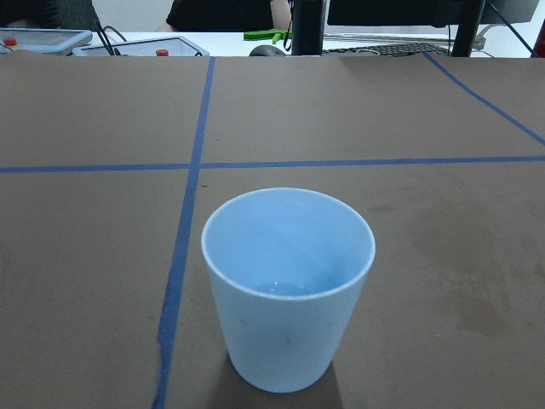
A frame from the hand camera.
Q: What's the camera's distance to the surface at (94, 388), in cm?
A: 20.5
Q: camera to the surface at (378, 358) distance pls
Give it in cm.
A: 22.3
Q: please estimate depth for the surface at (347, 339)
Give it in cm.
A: 23.2
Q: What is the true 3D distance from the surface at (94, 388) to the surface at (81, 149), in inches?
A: 11.1
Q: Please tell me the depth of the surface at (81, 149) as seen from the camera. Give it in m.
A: 0.415
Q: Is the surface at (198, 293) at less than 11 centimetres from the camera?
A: Nope
